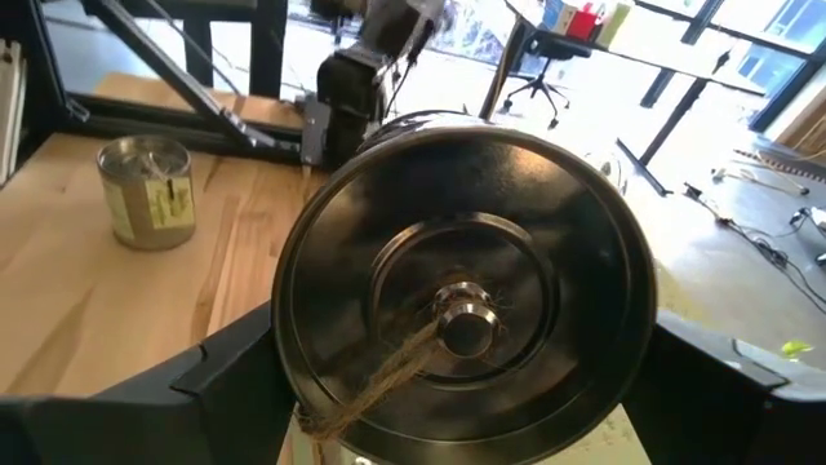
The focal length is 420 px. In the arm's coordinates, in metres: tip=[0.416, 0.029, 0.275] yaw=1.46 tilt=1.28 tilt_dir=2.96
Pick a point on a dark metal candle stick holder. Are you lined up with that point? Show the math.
Dark metal candle stick holder: pixel (466, 304)
Spot straight below the gripper: below the image
Gap right in the image ≈ -0.008 m
Gap up in the image ≈ -0.022 m (measured in the arm's xy plane; from this camera angle, the point appears above the landing spot)
Image right, in the arm's axes = (cos(yaw), sin(yaw)) = (cos(1.46), sin(1.46)) = (0.111, 0.994)
Image up, in the arm's axes = (-sin(yaw), cos(yaw)) = (-0.994, 0.111)
Move = gap right · image right + gap up · image up = -0.008 · (0.111, 0.994) + (-0.022) · (-0.994, 0.111) = (0.021, -0.010) m
Goal = tip + move = (0.416, 0.029) + (0.021, -0.010) = (0.437, 0.019) m
Length of the move = √(0.021² + (-0.010)²) = 0.023 m
Lined up (within 0.02 m)? 0.023 ≥ 0.02, so no
